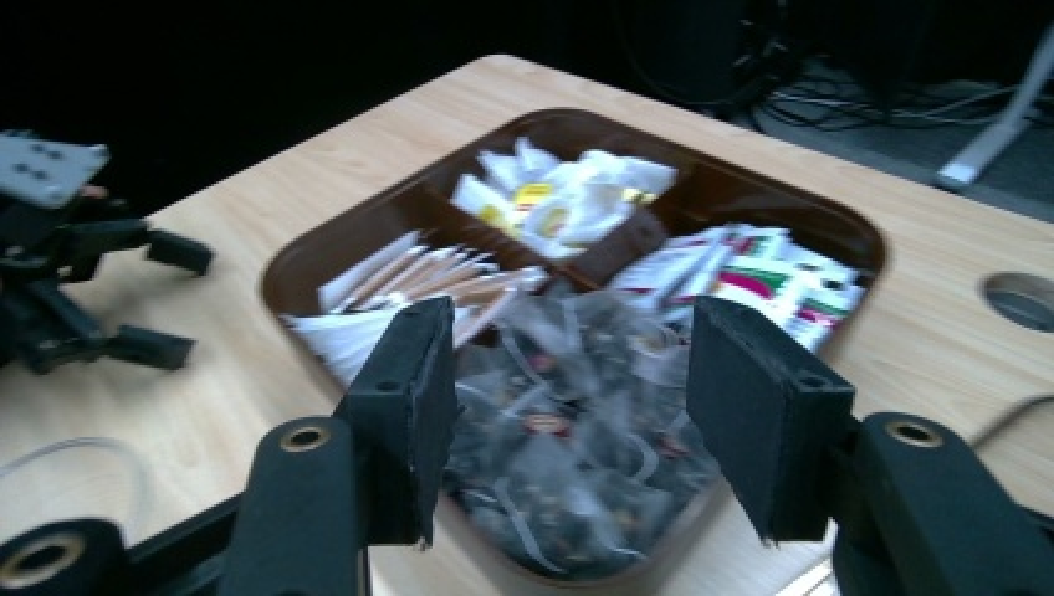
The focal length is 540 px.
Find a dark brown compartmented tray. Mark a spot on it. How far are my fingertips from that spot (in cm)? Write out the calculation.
Where the fingertips would meet: pixel (568, 329), depth ≈ 11.2 cm
Dark brown compartmented tray: pixel (719, 192), depth ≈ 33.8 cm
Ahead = object depth - fingertip depth = 33.8 - 11.2 = 22.6 cm
Right of the fingertips ≈ 11.2 cm
Down from the fingertips ≈ -7.2 cm
Straight-line distance = √(ahead² + right² + down²) = √(22.6² + 11.2² + (-7.2)²) = 26.2 cm
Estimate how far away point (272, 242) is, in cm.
41.5
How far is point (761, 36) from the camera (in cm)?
170.7
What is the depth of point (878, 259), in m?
0.263
